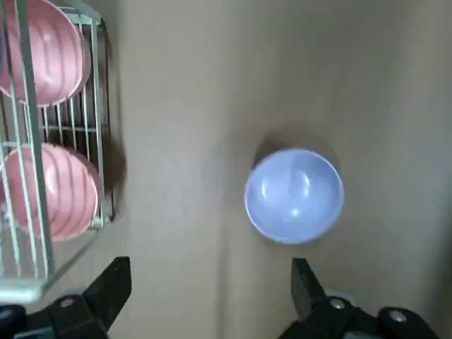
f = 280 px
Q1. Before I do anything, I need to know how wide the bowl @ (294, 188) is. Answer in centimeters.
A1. 13.8cm

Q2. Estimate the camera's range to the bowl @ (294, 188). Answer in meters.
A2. 0.418m

